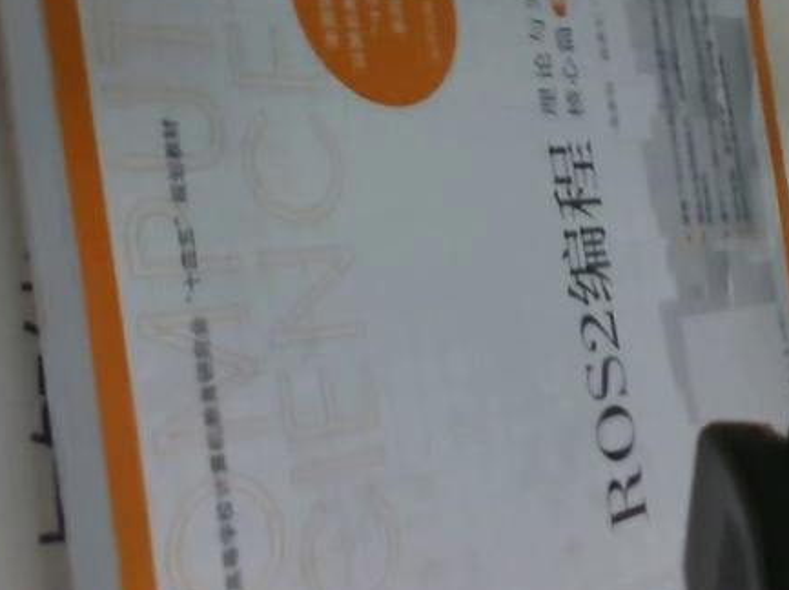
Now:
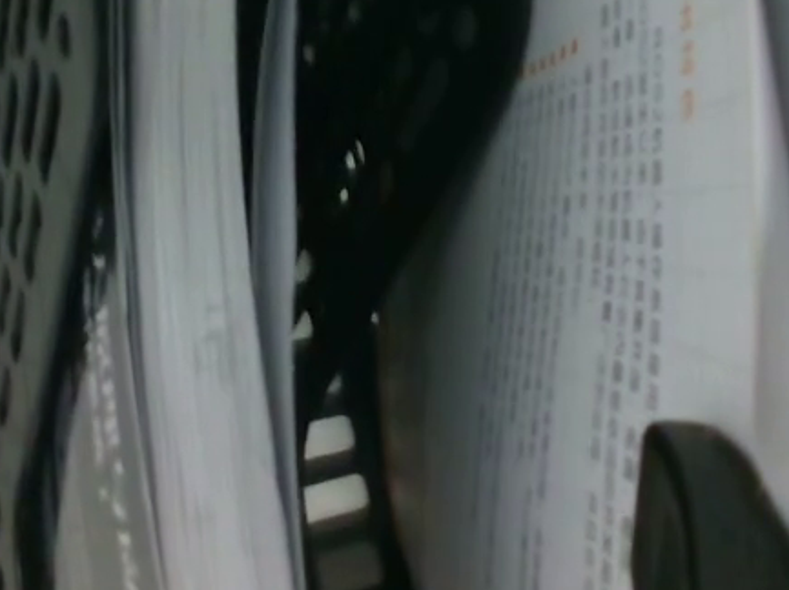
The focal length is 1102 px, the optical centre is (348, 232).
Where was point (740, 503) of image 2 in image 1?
on the gripper
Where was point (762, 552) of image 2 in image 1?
on the gripper
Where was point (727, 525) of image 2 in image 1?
on the gripper
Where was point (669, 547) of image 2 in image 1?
on the gripper
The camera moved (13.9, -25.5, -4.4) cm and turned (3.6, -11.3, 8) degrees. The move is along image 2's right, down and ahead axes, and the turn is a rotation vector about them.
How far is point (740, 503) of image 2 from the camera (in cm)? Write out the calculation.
Same point in image 1: it moves with the camera, so can't triangulate
Estimated depth ≈ 9.2 cm
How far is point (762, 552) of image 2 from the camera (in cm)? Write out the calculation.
Same point in image 1: it moves with the camera, so can't triangulate
Estimated depth ≈ 8.5 cm
